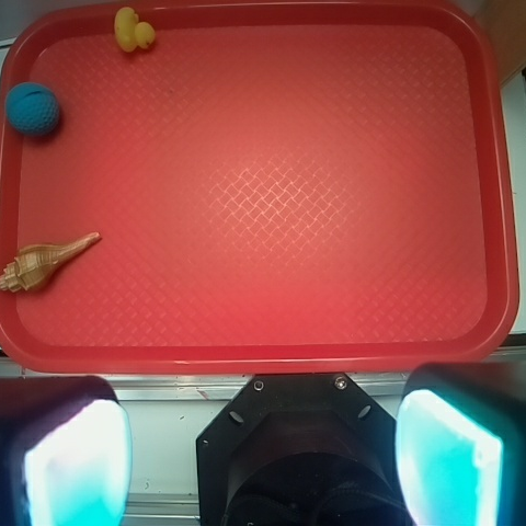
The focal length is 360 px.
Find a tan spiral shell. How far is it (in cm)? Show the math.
Pixel: (43, 264)
Opposite edges: (35, 245), (55, 270)
Apparent span = sqrt((55 - 35)^2 + (270 - 245)^2) = 32 px
Actual span ≈ 2.4 cm
Depth = focal length * actual span / apparent span = 360 * 2.4 / 32 = 27.0 cm
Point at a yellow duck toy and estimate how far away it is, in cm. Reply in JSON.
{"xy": [133, 29], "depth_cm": 27.8}
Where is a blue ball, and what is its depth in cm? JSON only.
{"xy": [34, 107], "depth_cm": 27.0}
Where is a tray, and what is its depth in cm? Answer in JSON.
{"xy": [270, 197], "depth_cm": 28.6}
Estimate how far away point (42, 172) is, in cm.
29.4
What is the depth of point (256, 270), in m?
0.282
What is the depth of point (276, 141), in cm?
28.9
